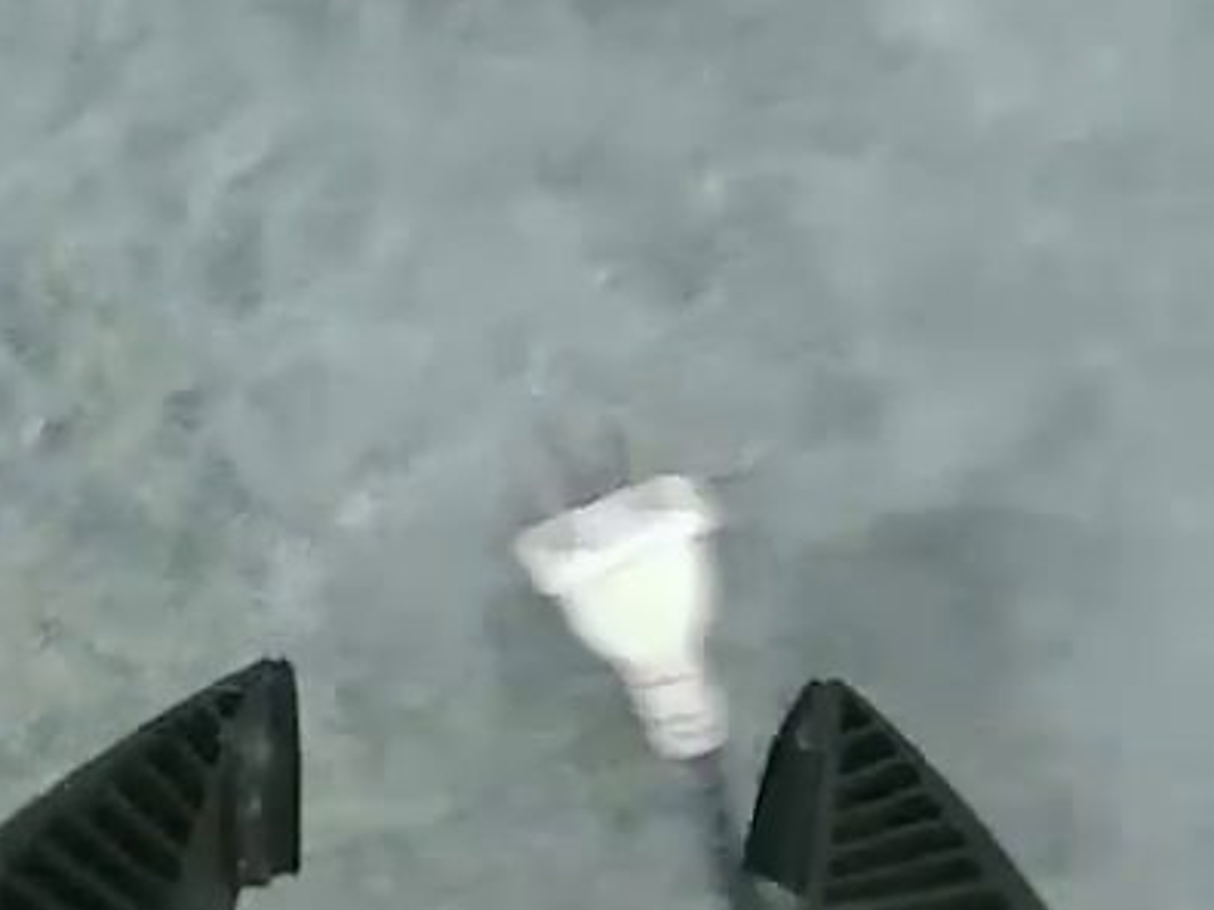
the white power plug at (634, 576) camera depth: 185 mm
